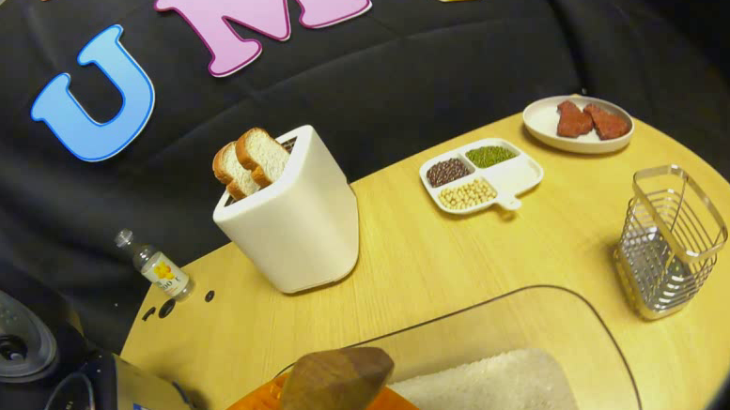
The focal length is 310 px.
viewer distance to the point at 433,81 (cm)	60
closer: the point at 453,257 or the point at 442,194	point at 453,257
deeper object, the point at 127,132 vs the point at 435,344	point at 127,132
